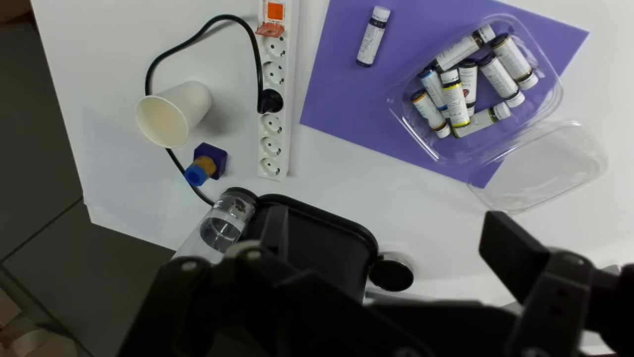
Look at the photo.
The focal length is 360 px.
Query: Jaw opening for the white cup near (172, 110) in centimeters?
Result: ~8.4 cm
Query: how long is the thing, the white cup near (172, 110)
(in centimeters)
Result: ~12.2 cm
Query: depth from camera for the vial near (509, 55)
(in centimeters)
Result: ~47.0 cm
